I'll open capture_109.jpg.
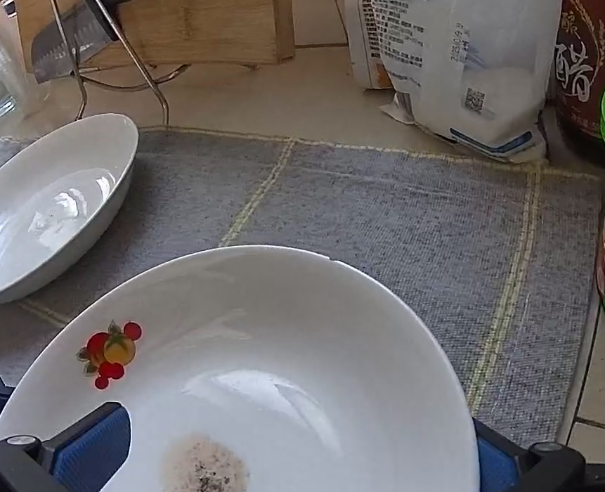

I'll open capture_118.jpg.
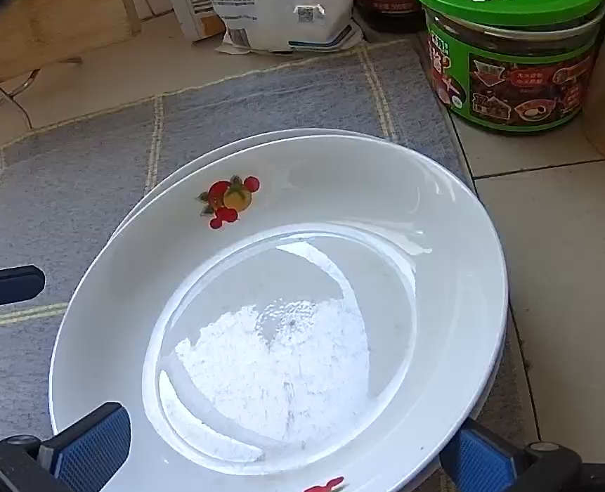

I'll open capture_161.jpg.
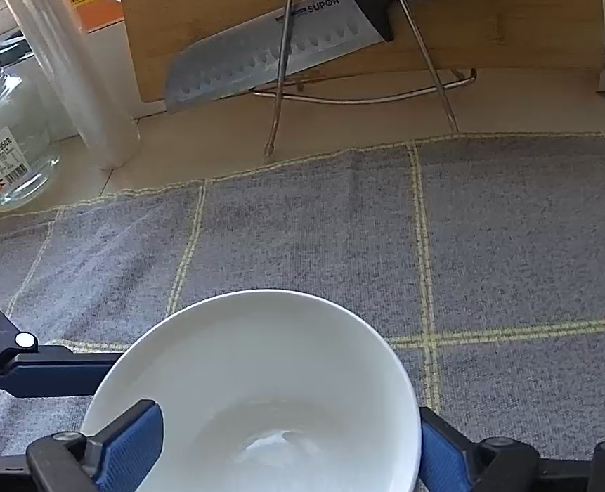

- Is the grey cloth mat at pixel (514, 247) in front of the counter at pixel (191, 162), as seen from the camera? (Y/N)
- Y
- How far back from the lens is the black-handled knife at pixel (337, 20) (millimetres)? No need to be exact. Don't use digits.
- three hundred twenty-seven millimetres
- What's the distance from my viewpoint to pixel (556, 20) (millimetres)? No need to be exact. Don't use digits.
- two hundred ninety-four millimetres
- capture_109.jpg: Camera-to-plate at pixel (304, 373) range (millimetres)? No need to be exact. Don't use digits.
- one hundred fifty-five millimetres
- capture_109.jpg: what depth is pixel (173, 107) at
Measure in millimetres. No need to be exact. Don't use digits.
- three hundred ninety-eight millimetres
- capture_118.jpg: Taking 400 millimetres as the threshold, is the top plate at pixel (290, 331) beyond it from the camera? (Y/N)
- N
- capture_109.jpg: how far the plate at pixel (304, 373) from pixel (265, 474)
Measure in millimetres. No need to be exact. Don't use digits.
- thirty-three millimetres
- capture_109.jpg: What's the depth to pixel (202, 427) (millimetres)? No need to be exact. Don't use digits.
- one hundred sixty millimetres
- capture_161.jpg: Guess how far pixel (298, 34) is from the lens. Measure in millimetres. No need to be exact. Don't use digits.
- three hundred forty millimetres
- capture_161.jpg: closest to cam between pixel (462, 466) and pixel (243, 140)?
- pixel (462, 466)
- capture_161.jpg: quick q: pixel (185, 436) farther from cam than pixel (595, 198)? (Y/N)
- N
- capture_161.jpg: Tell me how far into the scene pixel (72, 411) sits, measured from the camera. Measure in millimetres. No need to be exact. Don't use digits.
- two hundred seventy-two millimetres
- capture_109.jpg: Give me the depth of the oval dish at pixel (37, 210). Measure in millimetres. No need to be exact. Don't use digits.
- three hundred fifty-four millimetres
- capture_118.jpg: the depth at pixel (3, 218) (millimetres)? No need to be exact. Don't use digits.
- three hundred thirty millimetres
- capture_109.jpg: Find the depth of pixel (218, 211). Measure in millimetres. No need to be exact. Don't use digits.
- two hundred eighty-seven millimetres
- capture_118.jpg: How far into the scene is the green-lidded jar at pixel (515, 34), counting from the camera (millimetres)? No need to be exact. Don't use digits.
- two hundred eleven millimetres
